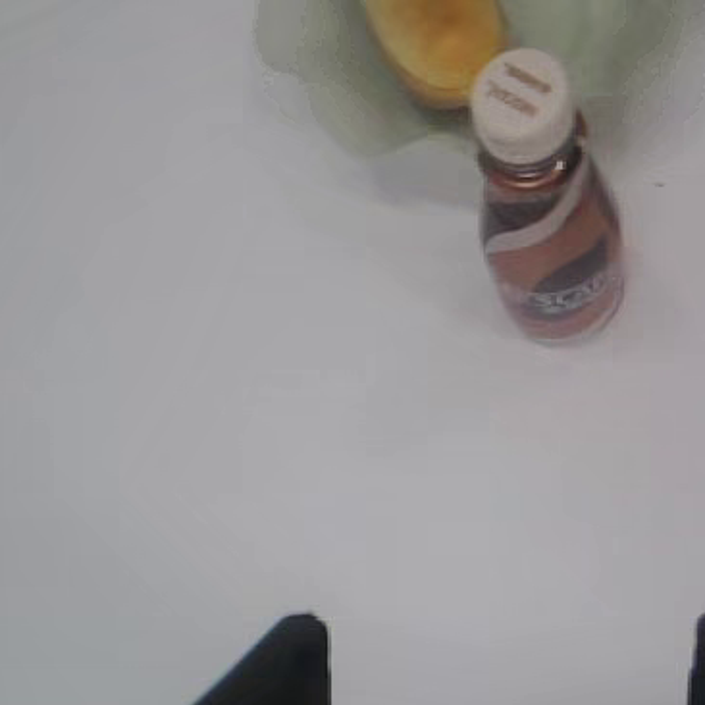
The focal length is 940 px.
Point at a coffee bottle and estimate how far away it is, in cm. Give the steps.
Pixel: (551, 232)
Edges: (481, 215), (600, 175)
Size in pixels = sqrt((600 - 481)^2 + (215 - 175)^2) = 126 px
Real size ≈ 4.6 cm
Depth = focal length * real size / size in pixels = 940 * 4.6 / 126 = 34.3 cm
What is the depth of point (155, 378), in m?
0.479
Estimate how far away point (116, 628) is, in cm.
45.2
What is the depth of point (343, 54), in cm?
46.4
